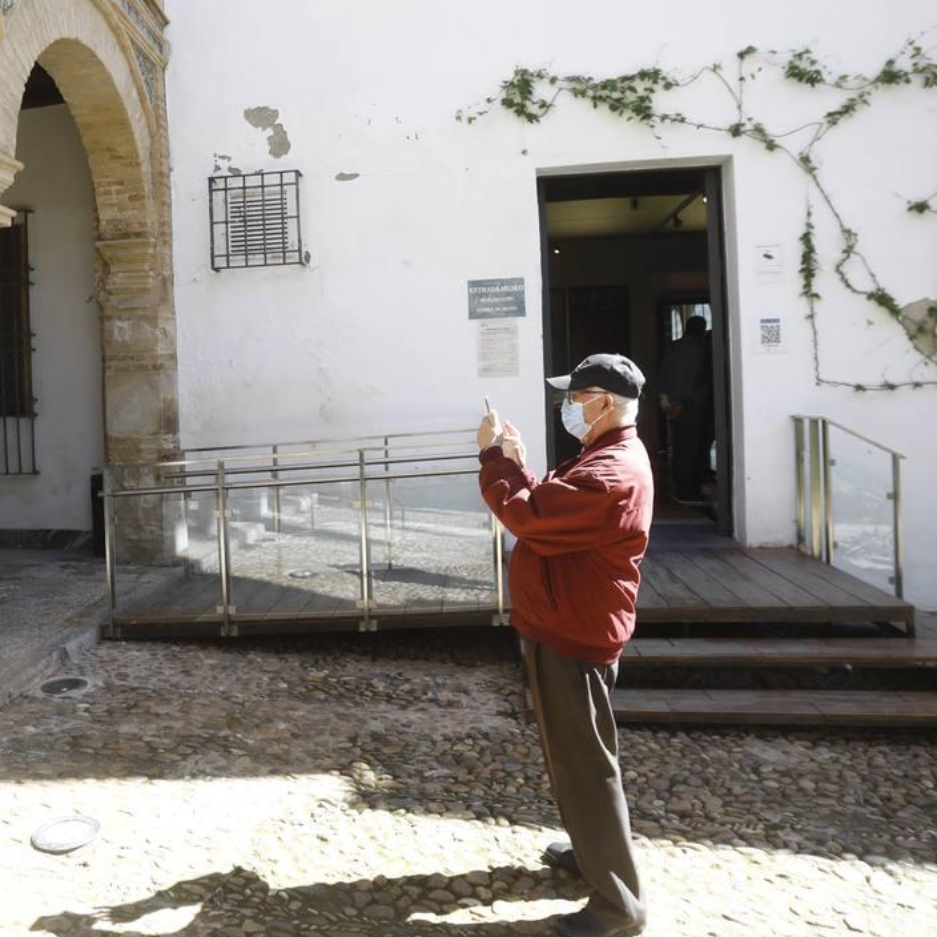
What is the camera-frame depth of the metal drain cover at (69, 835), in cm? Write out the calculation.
Opposite edges: (30, 841), (99, 830)
Actual size across the line of sight ≈ 22.3 cm
Size in the image = √((99 - 30)² + (841 - 830)²) = 70 px
Focal length ≈ 890 px
Distance = focal length × actual size / size in the image = 890 × 22.3 / 70 = 283.5 cm
